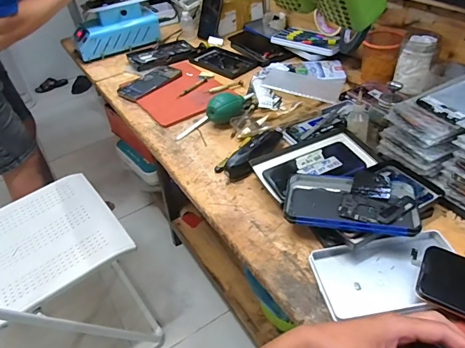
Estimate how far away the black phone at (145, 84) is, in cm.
97.5
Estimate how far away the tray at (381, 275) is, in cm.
50.1
